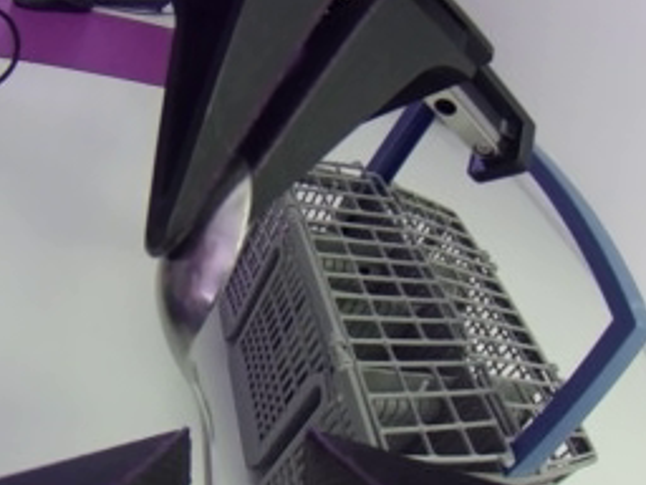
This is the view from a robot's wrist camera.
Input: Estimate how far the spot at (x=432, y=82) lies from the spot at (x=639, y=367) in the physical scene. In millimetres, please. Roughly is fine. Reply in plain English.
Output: It's about 701 mm.
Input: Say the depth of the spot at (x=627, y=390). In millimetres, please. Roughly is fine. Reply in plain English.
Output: Its depth is about 610 mm.
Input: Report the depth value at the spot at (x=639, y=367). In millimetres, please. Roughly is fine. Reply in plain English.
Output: About 675 mm.
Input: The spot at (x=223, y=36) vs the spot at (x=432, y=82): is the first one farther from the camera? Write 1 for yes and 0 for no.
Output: 0
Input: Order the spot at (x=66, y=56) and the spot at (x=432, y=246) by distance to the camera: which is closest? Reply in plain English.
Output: The spot at (x=432, y=246) is closest.
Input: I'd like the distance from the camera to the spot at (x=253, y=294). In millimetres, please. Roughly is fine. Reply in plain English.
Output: About 347 mm.
